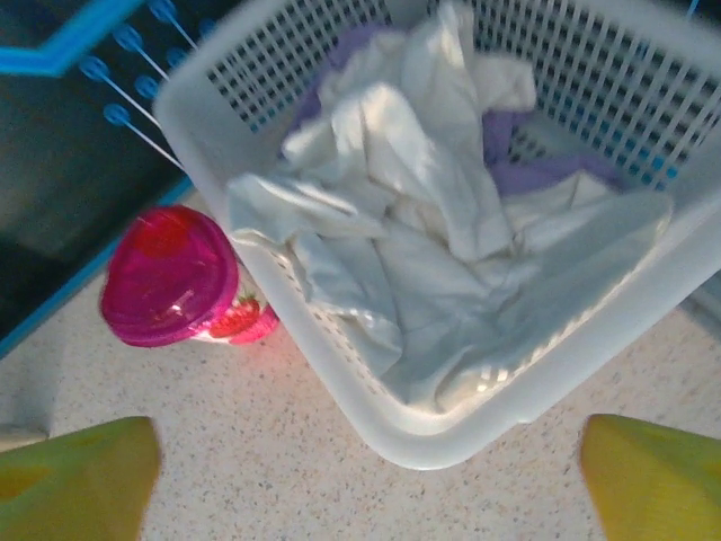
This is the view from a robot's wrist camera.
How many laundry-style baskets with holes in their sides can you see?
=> One
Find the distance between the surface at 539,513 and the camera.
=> In this image, the depth of the surface at 539,513 is roughly 261 millimeters.
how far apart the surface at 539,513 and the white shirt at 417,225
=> Measured point to point, the surface at 539,513 and the white shirt at 417,225 are 191 millimeters apart.
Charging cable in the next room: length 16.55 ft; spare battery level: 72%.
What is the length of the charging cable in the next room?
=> The charging cable is 16.55 ft long.
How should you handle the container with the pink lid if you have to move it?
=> Grip it gently around its sides and keep it upright so the lid stays on and nothing spills.
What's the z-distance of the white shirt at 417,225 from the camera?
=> As far as I can tell, the white shirt at 417,225 is 293 millimeters from the camera.
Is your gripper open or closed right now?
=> It's open
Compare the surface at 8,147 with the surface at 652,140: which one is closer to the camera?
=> In the comparison between the surface at 8,147 and the surface at 652,140, the closer to the camera is the surface at 652,140.
